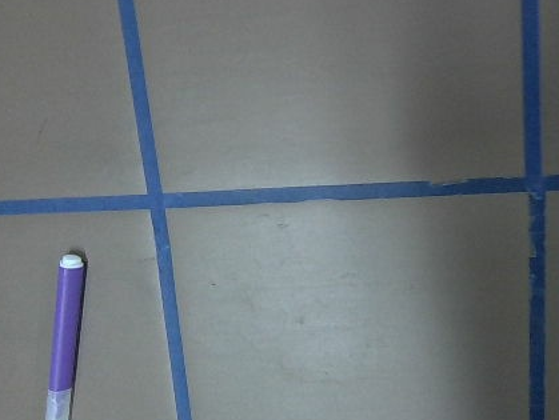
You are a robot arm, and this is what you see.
How much is the distance from the point at column 320, row 386 to the point at column 56, row 104?
[A] 252 mm
[B] 135 mm
Answer: [A]
Is the point at column 442, row 8 at less than 700 mm from the camera?
[A] Yes
[B] No
Answer: [A]
Find the depth of the point at column 6, row 415.
[A] 744 mm
[B] 463 mm
[C] 289 mm
[D] 1194 mm
Answer: [B]
Depth reading at the point at column 192, row 287?
[A] 418 mm
[B] 196 mm
Answer: [A]
Depth estimate for the point at column 106, row 91, please.
[A] 402 mm
[B] 609 mm
[C] 265 mm
[D] 924 mm
Answer: [A]
How far apart, point to point, are the point at column 6, row 415 and the point at column 192, row 287?
[A] 178 mm
[B] 567 mm
[C] 100 mm
[D] 318 mm
Answer: [A]
Tell me the distance from the viewpoint to the point at column 320, row 386.
[A] 631 mm
[B] 416 mm
Answer: [B]
